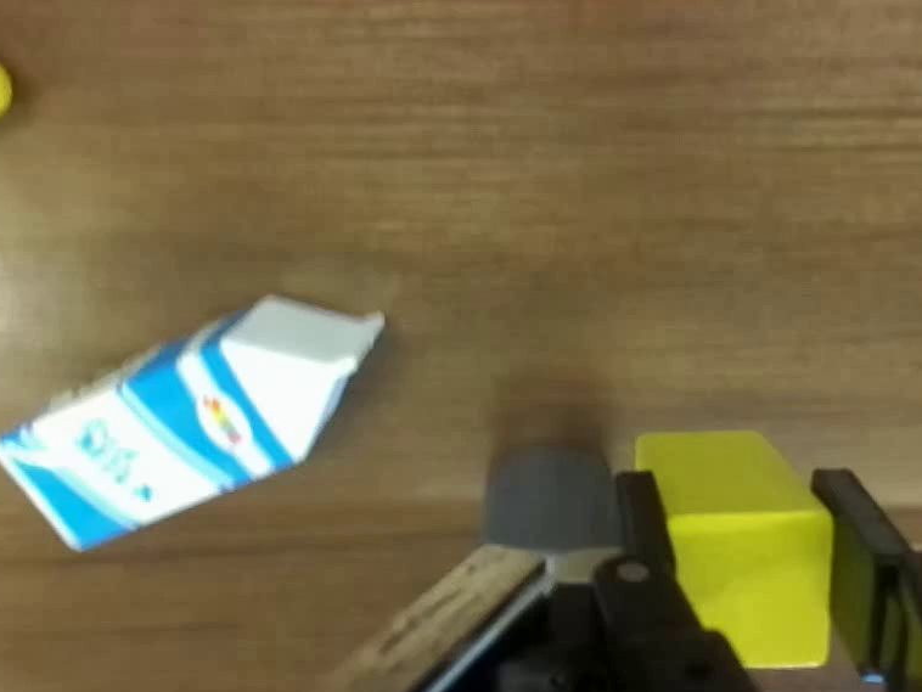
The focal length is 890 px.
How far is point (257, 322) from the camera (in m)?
0.247
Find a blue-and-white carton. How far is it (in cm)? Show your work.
Pixel: (187, 417)
Endpoints: (28, 497), (382, 334)
Apparent size = sqrt((382 - 28)**2 + (497 - 334)**2) = 390 px
Actual size ~ 10.6 cm
Depth = focal length * actual size / apparent size = 890 * 10.6 / 390 = 24.2 cm
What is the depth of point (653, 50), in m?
0.231
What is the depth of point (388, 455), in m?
0.289
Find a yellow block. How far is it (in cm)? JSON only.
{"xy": [752, 583], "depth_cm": 15.0}
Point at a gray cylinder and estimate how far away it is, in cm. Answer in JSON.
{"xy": [550, 501], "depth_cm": 25.9}
